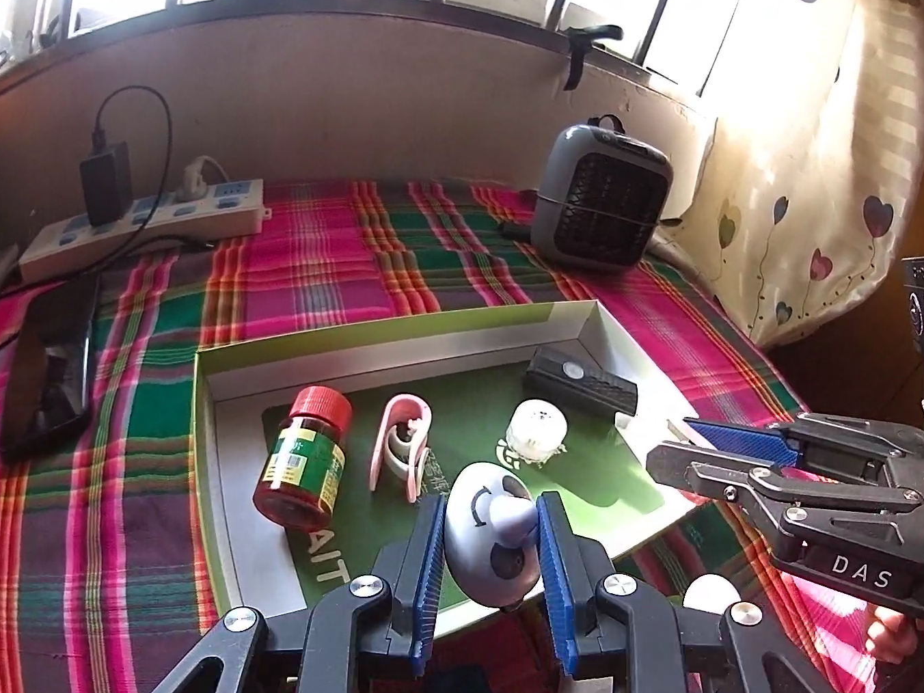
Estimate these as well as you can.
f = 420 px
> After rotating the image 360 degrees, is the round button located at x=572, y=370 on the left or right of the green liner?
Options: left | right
right
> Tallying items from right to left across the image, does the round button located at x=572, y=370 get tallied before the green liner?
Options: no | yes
yes
